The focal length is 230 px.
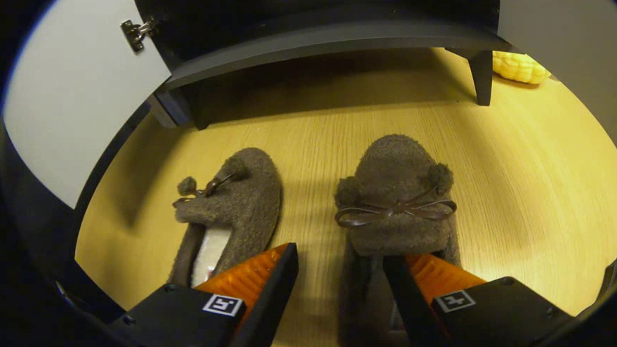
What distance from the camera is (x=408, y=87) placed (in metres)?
0.307

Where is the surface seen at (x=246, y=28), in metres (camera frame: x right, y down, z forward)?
(-0.140, -0.330, 0.364)

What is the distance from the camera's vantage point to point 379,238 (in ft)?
0.410

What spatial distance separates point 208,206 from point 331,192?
0.122m

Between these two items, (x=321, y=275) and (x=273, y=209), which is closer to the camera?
(x=321, y=275)

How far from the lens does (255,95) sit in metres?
0.395

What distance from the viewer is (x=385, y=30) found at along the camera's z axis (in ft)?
0.656

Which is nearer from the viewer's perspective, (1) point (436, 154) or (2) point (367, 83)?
(1) point (436, 154)

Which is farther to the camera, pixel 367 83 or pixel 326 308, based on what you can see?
pixel 367 83

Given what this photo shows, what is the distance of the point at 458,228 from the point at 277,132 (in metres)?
0.262

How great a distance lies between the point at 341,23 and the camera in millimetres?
246

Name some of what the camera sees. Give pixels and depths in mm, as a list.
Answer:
- open shoe cabinet (333, 34): 217 mm

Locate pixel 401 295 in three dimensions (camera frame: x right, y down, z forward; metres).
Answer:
(0.043, 0.071, 0.091)

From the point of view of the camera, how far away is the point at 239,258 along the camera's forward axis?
0.526ft

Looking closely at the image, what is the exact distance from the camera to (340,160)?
255 millimetres

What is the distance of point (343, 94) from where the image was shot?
331 millimetres

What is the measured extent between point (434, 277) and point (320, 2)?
1.798ft

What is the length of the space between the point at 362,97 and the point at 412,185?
22.5 cm
